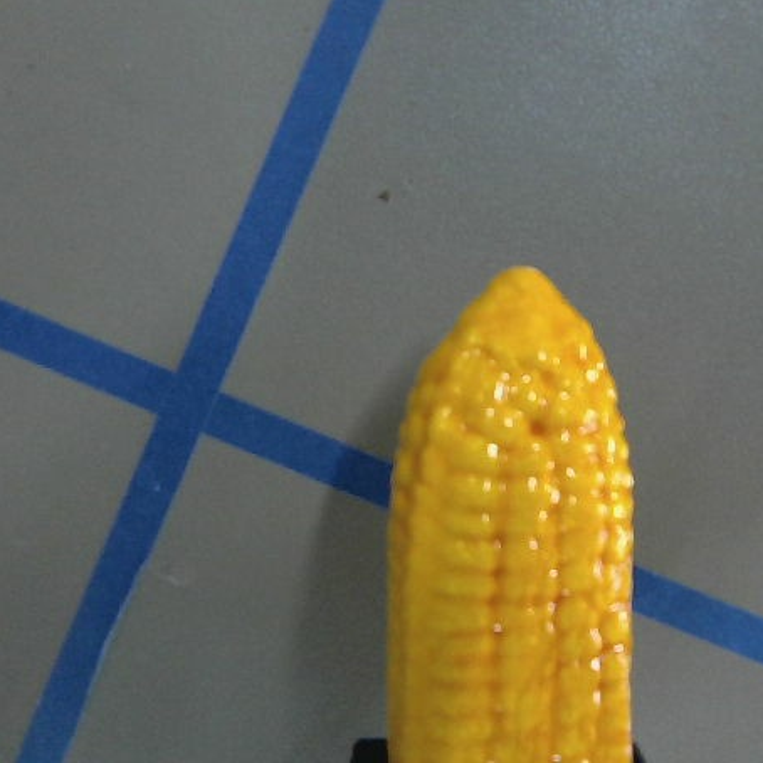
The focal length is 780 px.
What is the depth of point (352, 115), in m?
0.16
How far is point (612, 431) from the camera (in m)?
0.13
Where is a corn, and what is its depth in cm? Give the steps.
Location: (511, 518)
Edge pixels: (392, 515), (631, 515)
Size in the image = 631 − 392 = 239 px
Physical size ≈ 4.0 cm
Depth = focal length × physical size / size in the image = 780 × 4.0 / 239 = 13.1 cm
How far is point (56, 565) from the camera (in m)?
0.17
